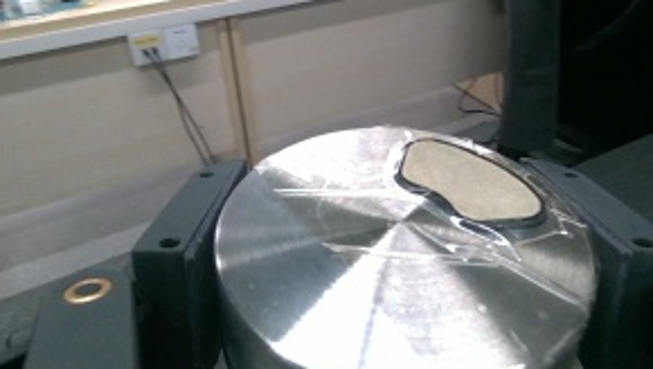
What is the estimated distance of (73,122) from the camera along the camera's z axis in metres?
1.413

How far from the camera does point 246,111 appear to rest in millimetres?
1698

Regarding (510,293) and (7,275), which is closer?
(510,293)

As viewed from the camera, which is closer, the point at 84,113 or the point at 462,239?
the point at 462,239

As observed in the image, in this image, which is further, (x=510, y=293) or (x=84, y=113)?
(x=84, y=113)

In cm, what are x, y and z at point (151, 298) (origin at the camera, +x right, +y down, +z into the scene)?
(-2.7, 1.8, 7.7)

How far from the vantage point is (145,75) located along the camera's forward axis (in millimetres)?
1438

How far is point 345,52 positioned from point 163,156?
2.386ft

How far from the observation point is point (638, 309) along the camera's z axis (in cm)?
7.7

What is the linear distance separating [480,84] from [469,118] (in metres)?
0.161

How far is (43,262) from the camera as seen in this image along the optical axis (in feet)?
5.188

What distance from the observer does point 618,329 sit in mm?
78

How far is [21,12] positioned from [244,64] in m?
0.631

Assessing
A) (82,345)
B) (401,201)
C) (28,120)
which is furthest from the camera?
(28,120)

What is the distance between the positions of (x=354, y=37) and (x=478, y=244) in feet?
5.689

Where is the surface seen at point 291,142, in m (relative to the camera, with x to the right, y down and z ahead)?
(-0.131, -0.158, 1.853)

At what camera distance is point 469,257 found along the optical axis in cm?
7.6

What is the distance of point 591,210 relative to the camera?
85 mm

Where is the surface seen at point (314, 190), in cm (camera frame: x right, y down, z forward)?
(-0.2, 0.1, 8.8)

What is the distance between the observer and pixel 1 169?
139.1 centimetres

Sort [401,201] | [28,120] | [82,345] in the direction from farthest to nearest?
1. [28,120]
2. [401,201]
3. [82,345]

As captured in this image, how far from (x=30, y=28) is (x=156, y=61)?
324mm

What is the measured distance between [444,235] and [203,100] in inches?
62.62
